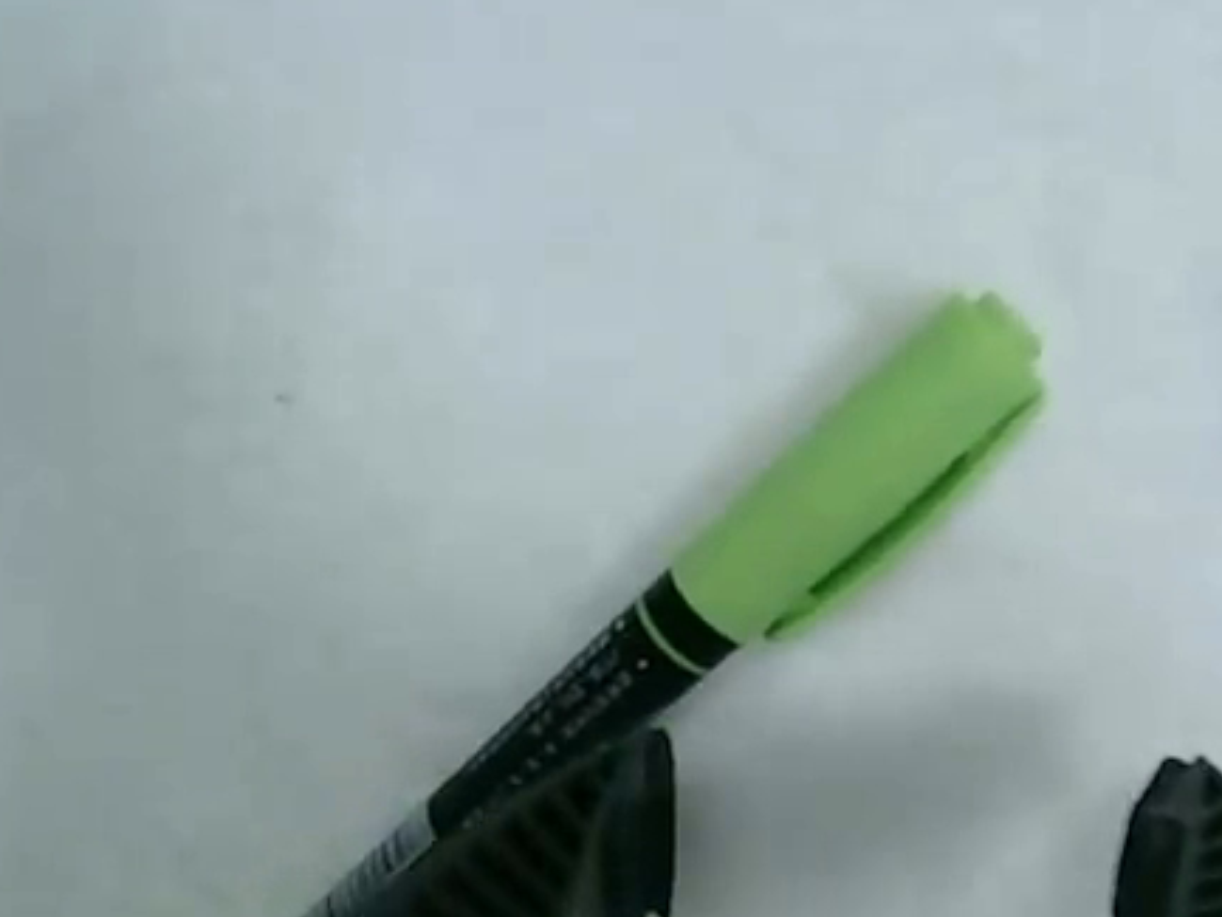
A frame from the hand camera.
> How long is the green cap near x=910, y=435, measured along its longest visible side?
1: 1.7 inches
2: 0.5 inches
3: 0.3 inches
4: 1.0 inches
1
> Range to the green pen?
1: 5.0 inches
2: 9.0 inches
1
